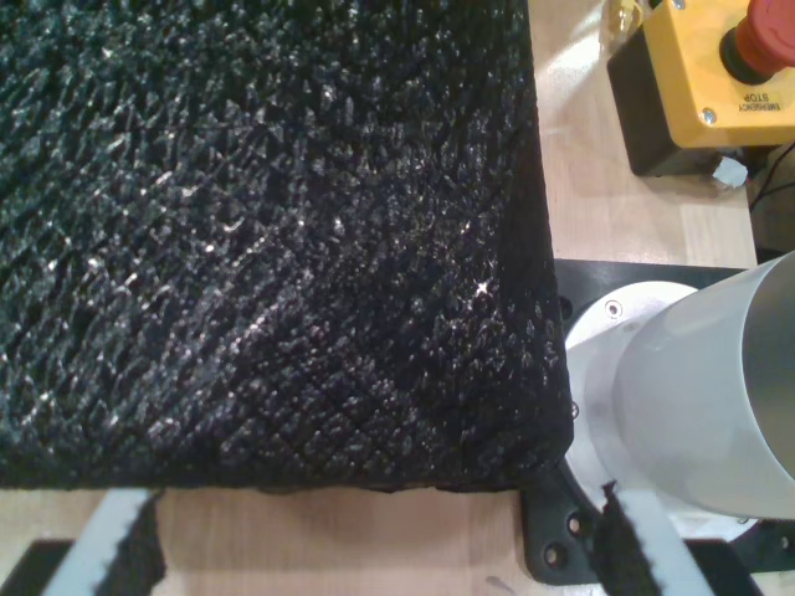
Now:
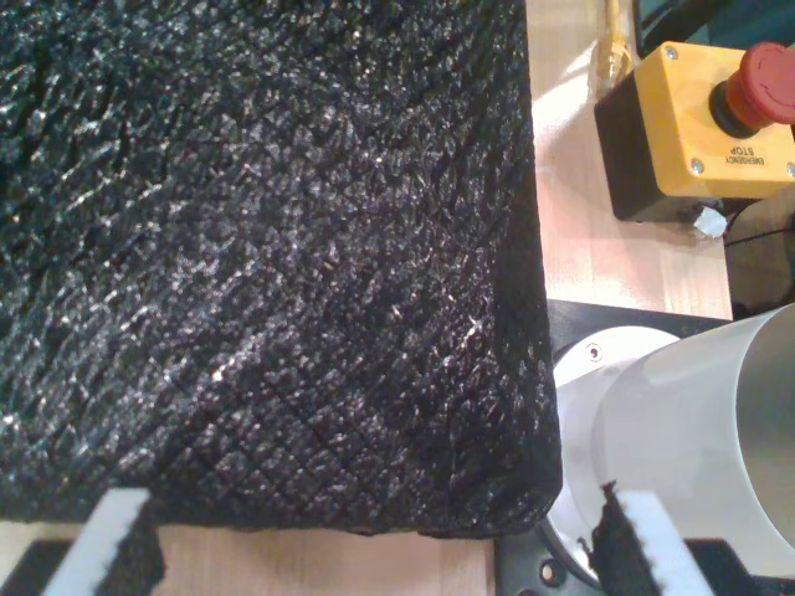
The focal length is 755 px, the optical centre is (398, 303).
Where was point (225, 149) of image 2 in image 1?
[231, 134]
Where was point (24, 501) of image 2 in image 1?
[63, 470]
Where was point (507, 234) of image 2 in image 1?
[510, 197]
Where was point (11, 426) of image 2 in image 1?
[47, 403]
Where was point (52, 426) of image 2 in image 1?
[85, 401]
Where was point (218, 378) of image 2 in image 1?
[234, 350]
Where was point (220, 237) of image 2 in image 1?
[230, 218]
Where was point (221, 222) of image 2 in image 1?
[230, 204]
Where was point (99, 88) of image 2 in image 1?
[110, 85]
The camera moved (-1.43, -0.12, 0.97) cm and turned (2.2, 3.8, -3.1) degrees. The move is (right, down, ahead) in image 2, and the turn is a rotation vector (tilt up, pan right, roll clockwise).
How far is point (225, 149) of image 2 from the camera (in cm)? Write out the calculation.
Match in image 1: (231, 134)
Lens distortion: small
Corrected for the turn = (231, 134) rotated by (-2.2, -3.8, 3.1) degrees = (188, 151)
Shift in x = 188 - 225 = -37 px
Pixels from centre = 188 - 398 = -210 px
Depth = (focal length * move right - pixels from centre * move ahead) / shift = (755 * (-1.43) - (-210) * 0.97) / (-37) = (-1079.65 - (-203.7)) / (-37) = -875.95 / (-37) = 23.7 cm
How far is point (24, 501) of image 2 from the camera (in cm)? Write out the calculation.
Match in image 1: (63, 470)
Lens distortion: small
Corrected for the turn = (63, 470) rotated by (-2.2, -3.8, 3.1) degrees = (-12, 486)
Shift in x = -12 - 24 = -36 px
Pixels from centre = -12 - 398 = -410 px
Depth = (focal length * move right - pixels from centre * move ahead) / shift = (755 * (-1.43) - (-410) * 0.97) / (-36) = (-1079.65 - (-397.7)) / (-36) = -681.95 / (-36) = 18.9 cm
